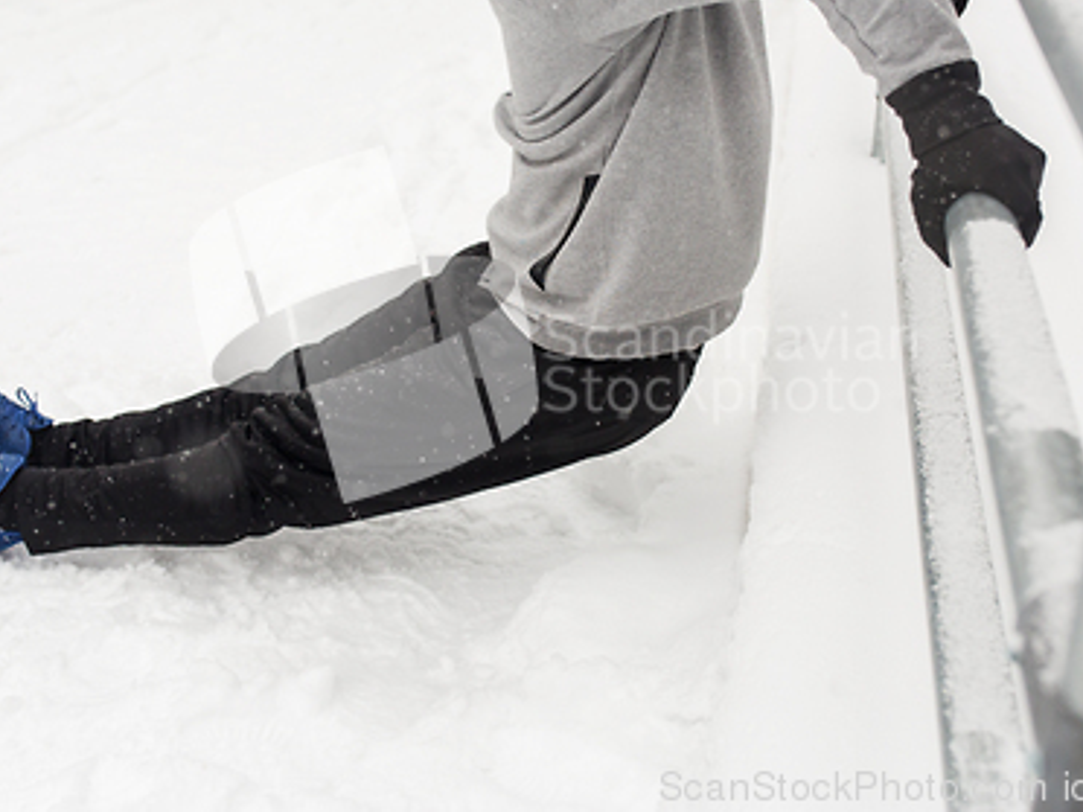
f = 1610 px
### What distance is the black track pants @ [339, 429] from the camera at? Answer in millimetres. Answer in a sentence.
The camera sees the black track pants @ [339, 429] at a depth of 2089 millimetres.

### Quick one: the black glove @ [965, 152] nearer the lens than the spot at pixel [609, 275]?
Yes.

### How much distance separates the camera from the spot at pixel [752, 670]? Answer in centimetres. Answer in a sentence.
From where the picture was taken, the spot at pixel [752, 670] is about 167.9 centimetres away.

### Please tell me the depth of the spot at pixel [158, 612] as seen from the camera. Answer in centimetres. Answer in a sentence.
The distance between the lens and the spot at pixel [158, 612] is 202.2 centimetres.

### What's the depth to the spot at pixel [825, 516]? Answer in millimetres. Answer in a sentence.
The camera sees the spot at pixel [825, 516] at a depth of 1842 millimetres.

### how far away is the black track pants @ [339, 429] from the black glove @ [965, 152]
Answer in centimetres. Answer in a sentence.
From the black glove @ [965, 152] to the black track pants @ [339, 429] it is 93.5 centimetres.

